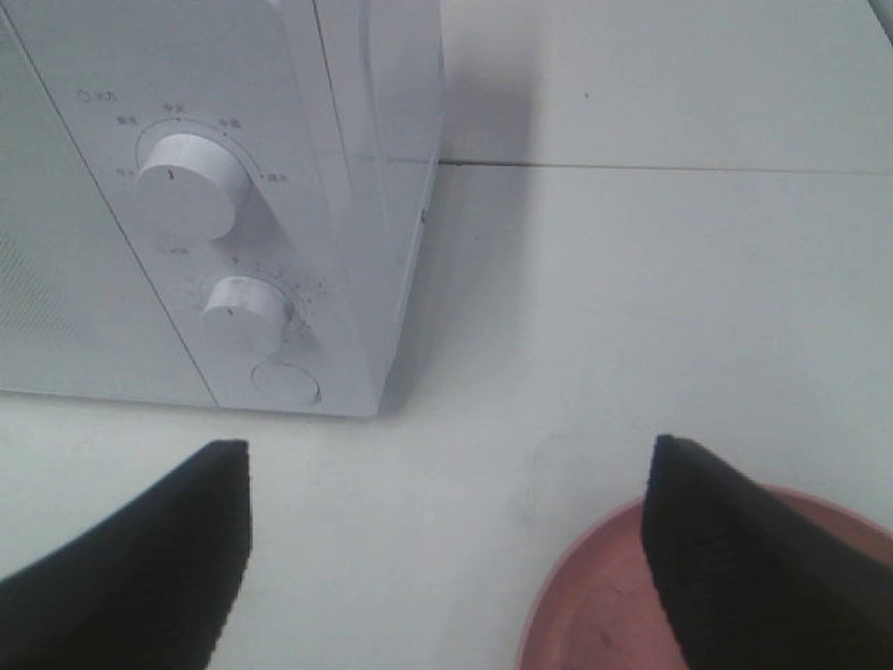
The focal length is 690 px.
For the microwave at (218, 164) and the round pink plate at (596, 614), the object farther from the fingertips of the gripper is the round pink plate.
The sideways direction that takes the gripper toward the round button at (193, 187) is left.
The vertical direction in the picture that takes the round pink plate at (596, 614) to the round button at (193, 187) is up.
